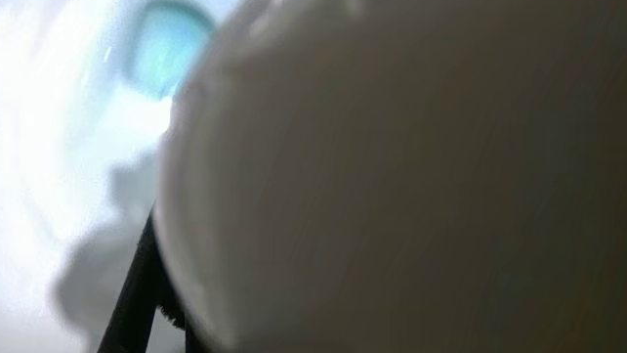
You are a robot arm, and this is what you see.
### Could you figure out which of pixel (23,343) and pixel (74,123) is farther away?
pixel (74,123)

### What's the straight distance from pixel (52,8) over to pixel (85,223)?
16.1 cm

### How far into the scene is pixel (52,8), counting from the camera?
43.3 cm

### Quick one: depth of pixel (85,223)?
46.2 cm

